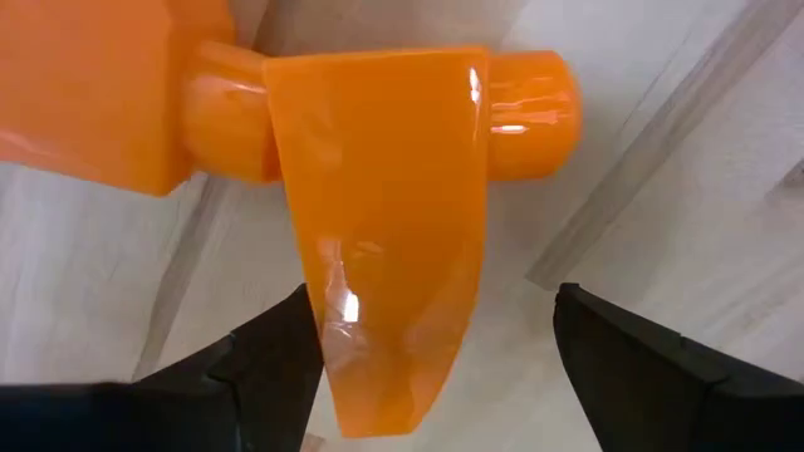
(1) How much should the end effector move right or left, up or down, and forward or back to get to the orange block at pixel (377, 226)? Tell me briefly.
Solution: Travel 15mm left, 31mm up and 28mm back.
